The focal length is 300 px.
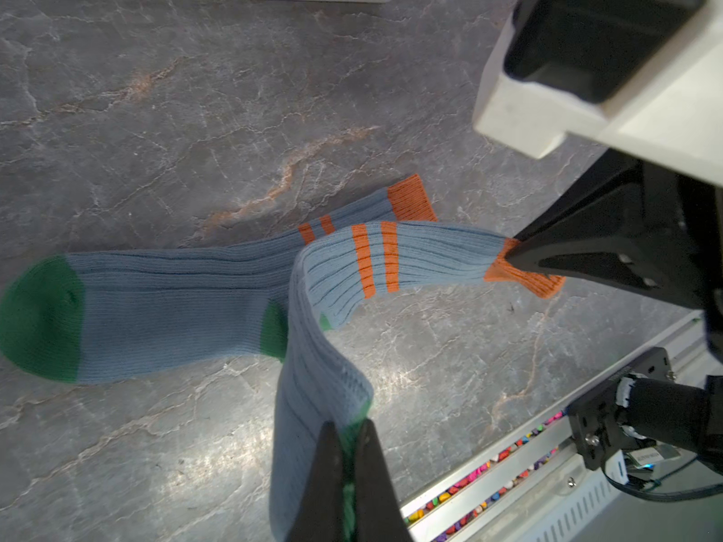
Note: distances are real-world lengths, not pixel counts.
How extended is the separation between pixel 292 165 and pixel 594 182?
192mm

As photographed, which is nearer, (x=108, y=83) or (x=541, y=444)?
(x=108, y=83)

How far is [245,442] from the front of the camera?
0.212 metres

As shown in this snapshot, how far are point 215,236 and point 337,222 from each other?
9.6 cm

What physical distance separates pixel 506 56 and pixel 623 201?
0.250 feet

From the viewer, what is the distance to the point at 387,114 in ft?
0.935

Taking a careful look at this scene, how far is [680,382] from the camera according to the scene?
0.461 meters

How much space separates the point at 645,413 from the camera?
1.140ft

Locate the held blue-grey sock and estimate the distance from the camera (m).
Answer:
[431,253], 0.190 m

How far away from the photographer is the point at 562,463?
0.348 meters

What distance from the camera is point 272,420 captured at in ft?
0.733

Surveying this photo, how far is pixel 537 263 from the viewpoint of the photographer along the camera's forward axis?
16.8cm

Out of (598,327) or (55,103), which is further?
(598,327)

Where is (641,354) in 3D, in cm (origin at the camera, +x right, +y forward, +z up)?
(36.1, 42.7, -10.2)

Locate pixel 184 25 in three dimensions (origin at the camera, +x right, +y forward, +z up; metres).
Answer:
(-0.132, 0.214, 0.171)

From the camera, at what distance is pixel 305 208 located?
0.800ft

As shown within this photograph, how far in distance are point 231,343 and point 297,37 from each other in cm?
24.0

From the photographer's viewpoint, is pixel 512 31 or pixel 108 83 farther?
pixel 108 83
